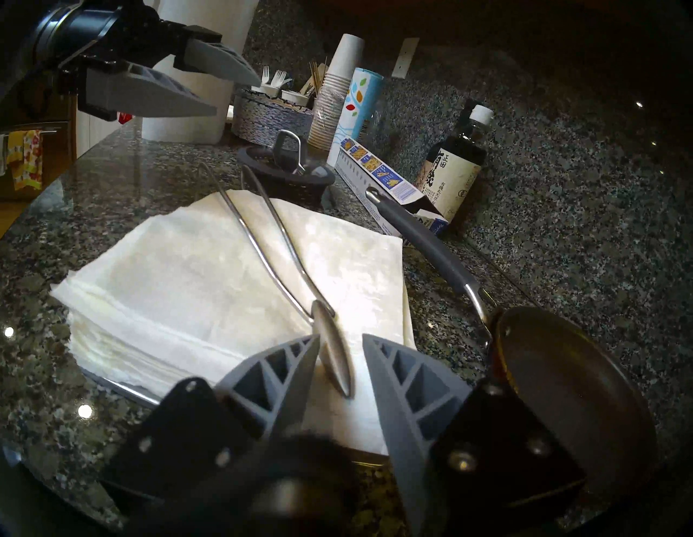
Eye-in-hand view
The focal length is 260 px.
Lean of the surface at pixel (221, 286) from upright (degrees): 81
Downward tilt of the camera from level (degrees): 32
